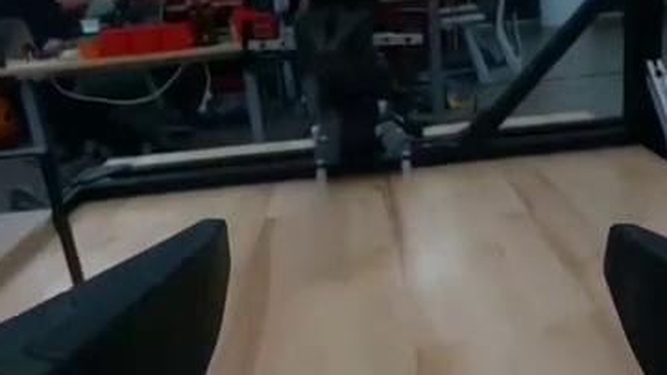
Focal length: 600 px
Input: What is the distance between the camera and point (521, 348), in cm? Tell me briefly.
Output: The camera is separated from point (521, 348) by 41 cm.
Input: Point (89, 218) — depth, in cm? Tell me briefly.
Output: Along the camera's viewing axis, point (89, 218) is 72 cm out.
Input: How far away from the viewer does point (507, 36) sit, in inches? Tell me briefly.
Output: The camera sees point (507, 36) at a depth of 166 in.
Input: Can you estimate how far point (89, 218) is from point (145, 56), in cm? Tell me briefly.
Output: As the crow flies, point (145, 56) to point (89, 218) is 255 cm.
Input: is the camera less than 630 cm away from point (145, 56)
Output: Yes
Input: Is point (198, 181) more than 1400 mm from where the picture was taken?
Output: No
